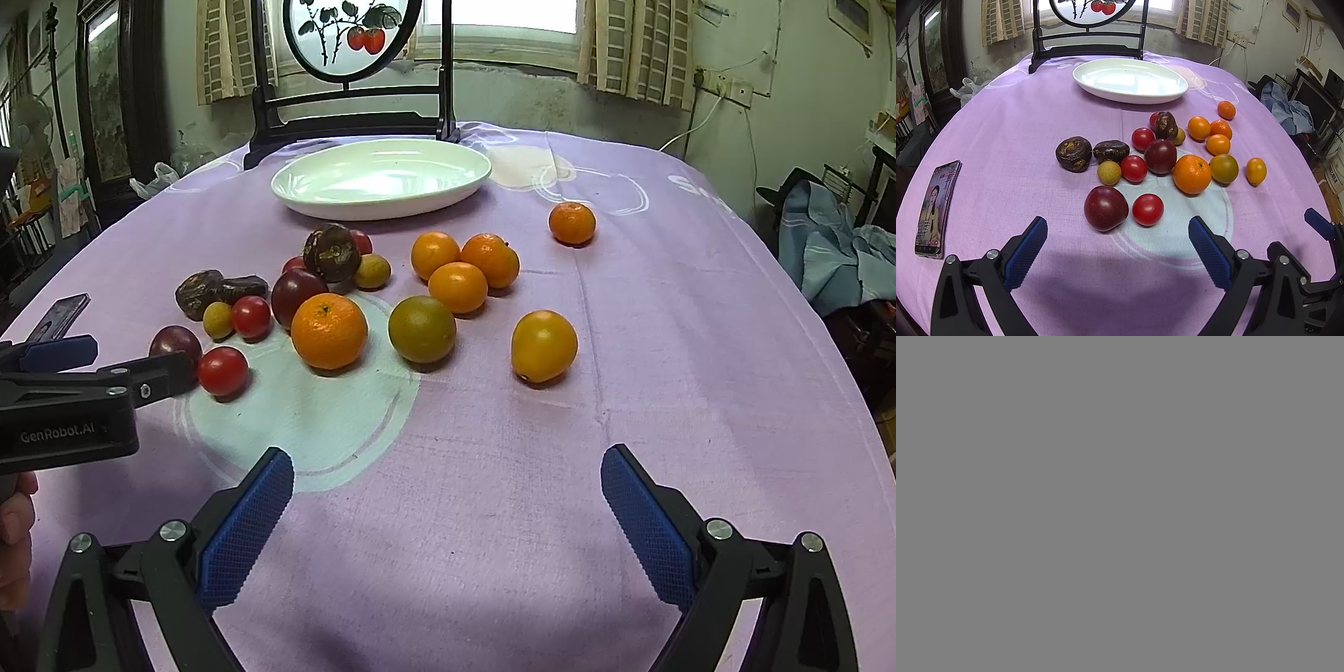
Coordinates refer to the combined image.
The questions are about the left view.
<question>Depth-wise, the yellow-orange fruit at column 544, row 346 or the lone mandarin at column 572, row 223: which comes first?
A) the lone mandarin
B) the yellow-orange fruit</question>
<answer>B</answer>
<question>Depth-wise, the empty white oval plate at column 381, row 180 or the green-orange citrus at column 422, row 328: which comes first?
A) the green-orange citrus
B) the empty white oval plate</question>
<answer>A</answer>
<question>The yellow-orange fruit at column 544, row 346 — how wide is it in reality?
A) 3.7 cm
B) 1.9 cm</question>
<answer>A</answer>
